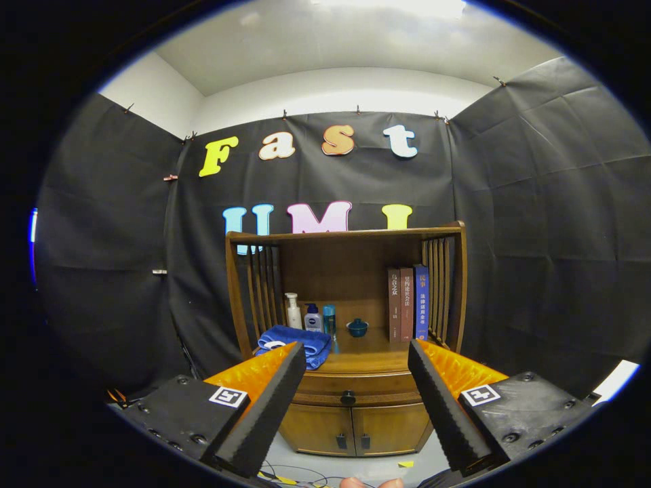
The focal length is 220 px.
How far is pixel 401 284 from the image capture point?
60.8 cm

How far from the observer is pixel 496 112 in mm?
700

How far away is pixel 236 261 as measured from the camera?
529mm

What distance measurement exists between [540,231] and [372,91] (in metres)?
1.576

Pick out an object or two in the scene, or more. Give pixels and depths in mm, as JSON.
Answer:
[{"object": "closed drawer", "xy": [352, 388], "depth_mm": 426}, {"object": "counter", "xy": [366, 357], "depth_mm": 525}]

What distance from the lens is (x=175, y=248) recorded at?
4.025ft

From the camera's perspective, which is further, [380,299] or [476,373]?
[380,299]

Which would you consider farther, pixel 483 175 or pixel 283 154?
pixel 283 154

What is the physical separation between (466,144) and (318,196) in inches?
38.42

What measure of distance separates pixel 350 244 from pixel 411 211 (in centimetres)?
51.4

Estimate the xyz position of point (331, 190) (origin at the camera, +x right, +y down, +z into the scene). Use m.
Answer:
(0.029, -0.337, 1.182)

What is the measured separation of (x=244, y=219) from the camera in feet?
3.997

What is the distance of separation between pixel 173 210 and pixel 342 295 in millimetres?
1306

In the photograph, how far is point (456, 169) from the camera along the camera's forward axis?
1.088 metres

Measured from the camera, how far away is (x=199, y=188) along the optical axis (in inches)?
50.05

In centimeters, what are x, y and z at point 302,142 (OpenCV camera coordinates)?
(-16.1, -71.9, 124.6)

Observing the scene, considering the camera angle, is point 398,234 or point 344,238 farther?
point 344,238

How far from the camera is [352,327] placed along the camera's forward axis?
2.210ft
